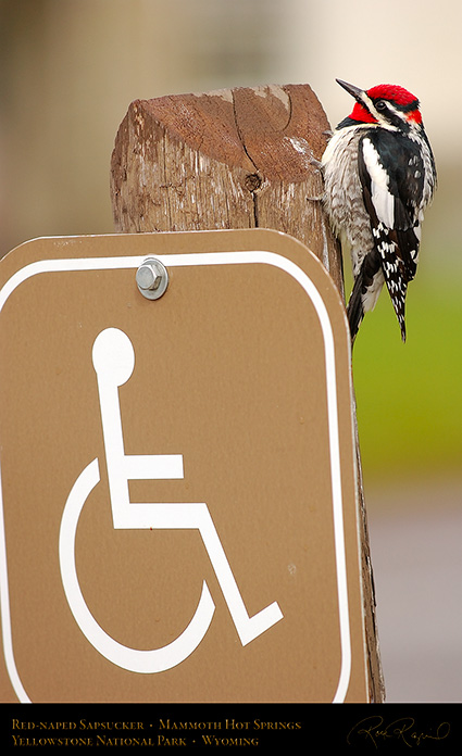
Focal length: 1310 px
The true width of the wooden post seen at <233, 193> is fifteen centimetres.
